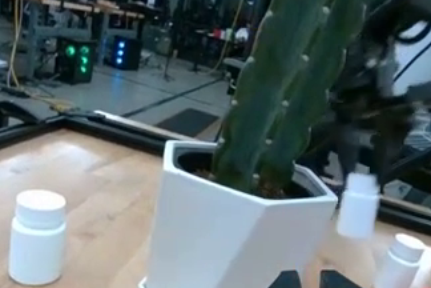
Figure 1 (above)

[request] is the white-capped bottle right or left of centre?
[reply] left
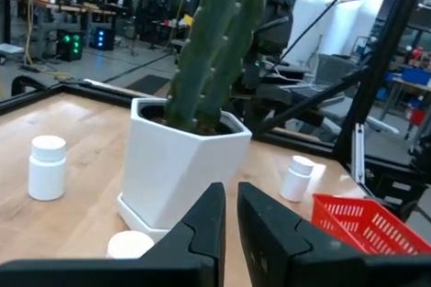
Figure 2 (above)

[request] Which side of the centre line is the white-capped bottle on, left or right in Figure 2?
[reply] right
